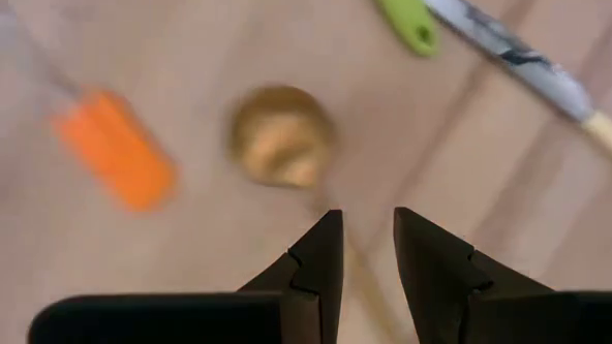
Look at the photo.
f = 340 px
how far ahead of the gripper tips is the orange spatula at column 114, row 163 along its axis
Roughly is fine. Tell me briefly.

Around 5 cm forward.

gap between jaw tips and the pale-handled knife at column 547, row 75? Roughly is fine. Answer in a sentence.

The fingertips are 13 cm from the pale-handled knife at column 547, row 75.

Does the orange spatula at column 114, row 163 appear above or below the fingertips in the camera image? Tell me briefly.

In the camera image, the orange spatula at column 114, row 163 is above the fingertips.

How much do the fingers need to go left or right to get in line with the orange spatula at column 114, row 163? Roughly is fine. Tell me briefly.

Should be 12 cm left.

